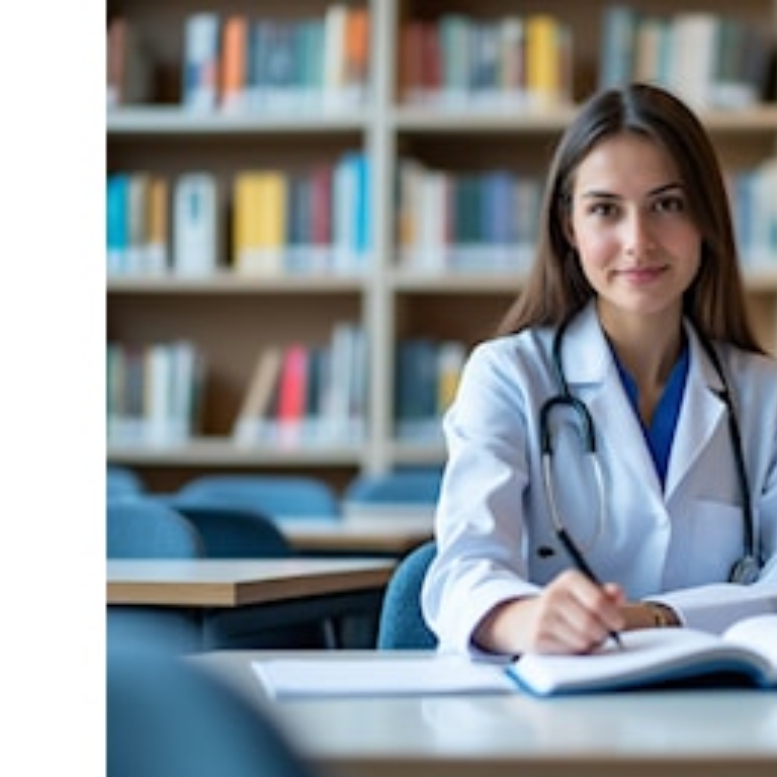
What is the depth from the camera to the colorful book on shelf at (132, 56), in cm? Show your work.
Edges: (120, 17), (119, 106)
Physical size across the view ≈ 26.3 cm
Apparent size = √((120 - 119)² + (106 - 17)²) = 89 px
Focal length ≈ 2080 px
Distance from the camera = focal length · physical size / apparent size = 2080 · 26.3 / 89 = 614.7 cm
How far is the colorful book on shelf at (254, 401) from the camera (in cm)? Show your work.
Edges: (277, 346), (242, 446)
Physical size across the view ≈ 31.2 cm
Apparent size = √((277 - 242)² + (446 - 346)²) = 106 px
Distance from the camera = focal length · physical size / apparent size = 2080 · 31.2 / 106 = 612.2 cm
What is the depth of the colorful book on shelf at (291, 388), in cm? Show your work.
Edges: (298, 344), (288, 444)
Physical size across the view ≈ 29.6 cm
Apparent size = √((298 - 288)² + (444 - 344)²) = 100 px
Distance from the camera = focal length · physical size / apparent size = 2080 · 29.6 / 100 = 615.7 cm
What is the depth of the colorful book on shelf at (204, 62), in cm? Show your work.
Edges: (203, 12), (198, 112)
Physical size across the view ≈ 29.4 cm
Apparent size = √((203 - 198)² + (112 - 12)²) = 100 px
Distance from the camera = focal length · physical size / apparent size = 2080 · 29.4 / 100 = 611.5 cm
